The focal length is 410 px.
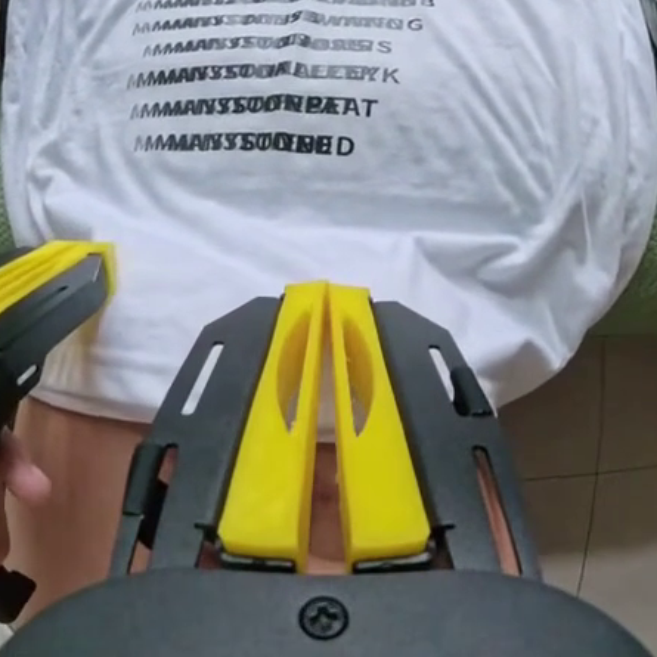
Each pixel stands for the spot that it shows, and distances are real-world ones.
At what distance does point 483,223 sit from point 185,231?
19.5 cm

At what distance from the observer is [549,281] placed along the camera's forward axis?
25.3 cm

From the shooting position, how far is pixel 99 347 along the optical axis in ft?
0.652

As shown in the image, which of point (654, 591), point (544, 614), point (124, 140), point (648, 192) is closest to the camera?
point (544, 614)

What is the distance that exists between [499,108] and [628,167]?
98 millimetres

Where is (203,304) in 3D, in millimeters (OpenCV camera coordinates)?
(-65, -12, 208)

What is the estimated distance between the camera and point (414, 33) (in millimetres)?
243

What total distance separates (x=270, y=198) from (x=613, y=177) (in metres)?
0.231

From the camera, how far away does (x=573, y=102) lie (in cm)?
22.7

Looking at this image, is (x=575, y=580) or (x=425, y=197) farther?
(x=575, y=580)

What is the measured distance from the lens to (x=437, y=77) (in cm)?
23.9

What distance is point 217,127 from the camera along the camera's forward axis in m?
0.256

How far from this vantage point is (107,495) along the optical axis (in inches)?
7.59

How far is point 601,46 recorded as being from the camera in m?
0.224

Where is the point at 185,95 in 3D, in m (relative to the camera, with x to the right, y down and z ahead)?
(-0.105, -0.167, 0.259)

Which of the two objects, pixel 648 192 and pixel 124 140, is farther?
pixel 124 140

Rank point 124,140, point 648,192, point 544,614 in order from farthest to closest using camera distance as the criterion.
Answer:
point 124,140
point 648,192
point 544,614

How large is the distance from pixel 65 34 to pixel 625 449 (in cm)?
105.8

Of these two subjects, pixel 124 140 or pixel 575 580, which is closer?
pixel 124 140

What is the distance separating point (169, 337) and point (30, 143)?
0.237 metres

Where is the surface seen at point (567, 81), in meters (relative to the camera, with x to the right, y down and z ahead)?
(0.169, -0.172, 0.228)

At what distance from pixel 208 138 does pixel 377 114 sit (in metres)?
0.115

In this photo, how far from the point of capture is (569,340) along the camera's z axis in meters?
0.260
